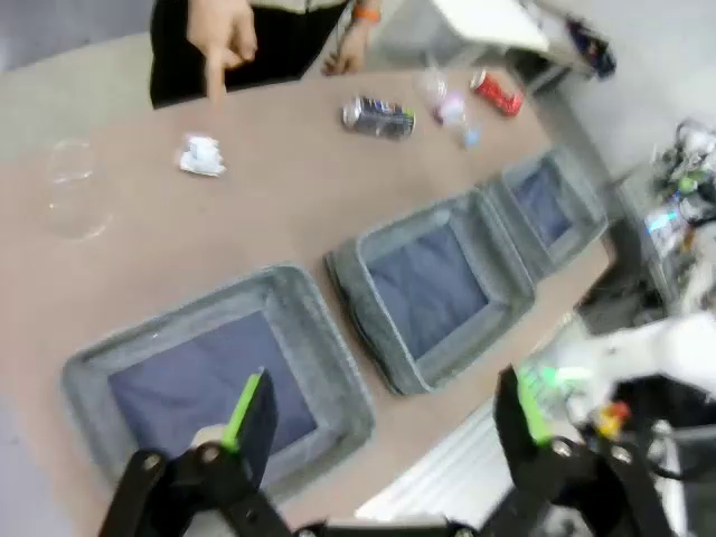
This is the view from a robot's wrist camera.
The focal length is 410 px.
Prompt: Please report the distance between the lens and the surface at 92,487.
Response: 33.1 centimeters

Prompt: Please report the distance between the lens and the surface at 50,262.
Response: 37.2 centimeters

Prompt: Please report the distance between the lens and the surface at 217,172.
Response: 49.1 centimeters

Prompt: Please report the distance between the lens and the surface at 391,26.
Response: 205.0 centimeters

